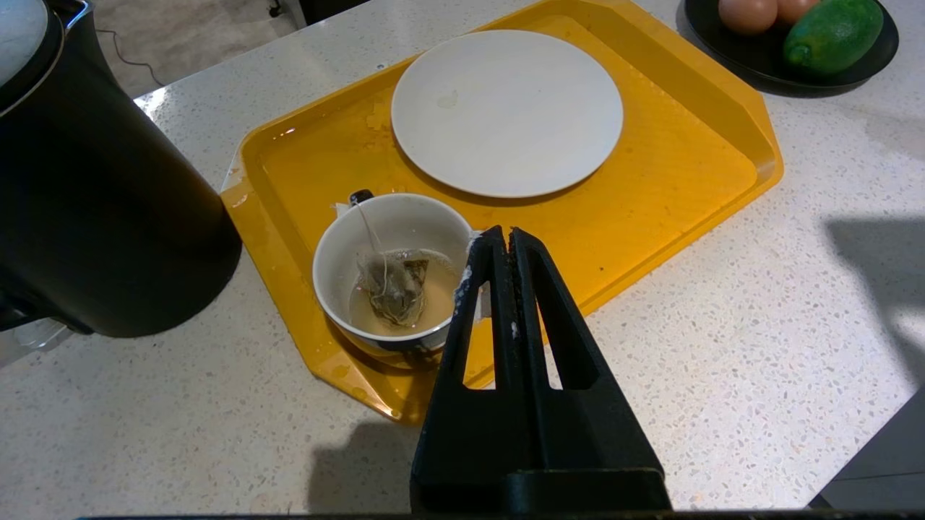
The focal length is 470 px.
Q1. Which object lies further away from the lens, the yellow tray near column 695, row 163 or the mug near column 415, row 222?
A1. The yellow tray.

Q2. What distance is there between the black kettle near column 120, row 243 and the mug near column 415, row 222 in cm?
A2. About 17.3 cm.

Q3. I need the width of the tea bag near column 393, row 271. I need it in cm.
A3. About 4.1 cm.

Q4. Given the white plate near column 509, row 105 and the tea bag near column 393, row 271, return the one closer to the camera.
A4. The tea bag.

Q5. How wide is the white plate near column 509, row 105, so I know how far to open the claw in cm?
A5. About 20.3 cm.

